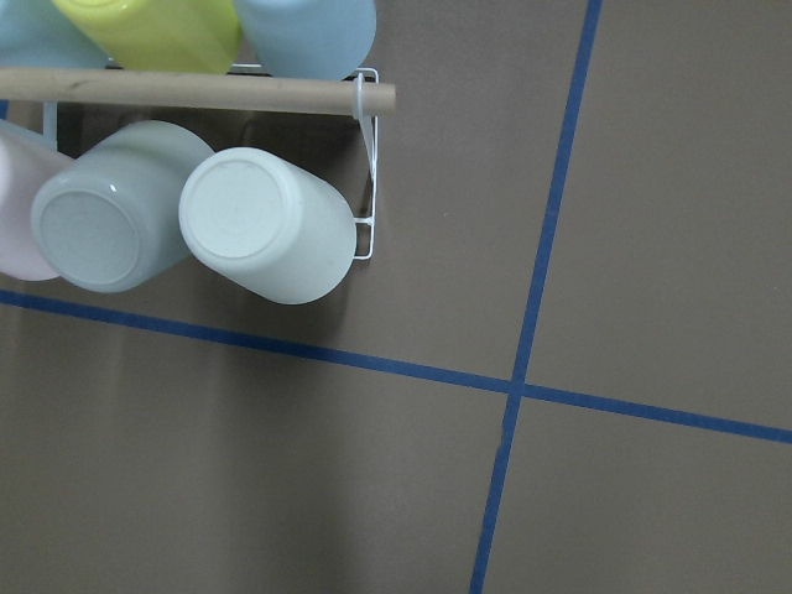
To fit around the cup at pixel (262, 222), the fingers should spread 0.059 meters.
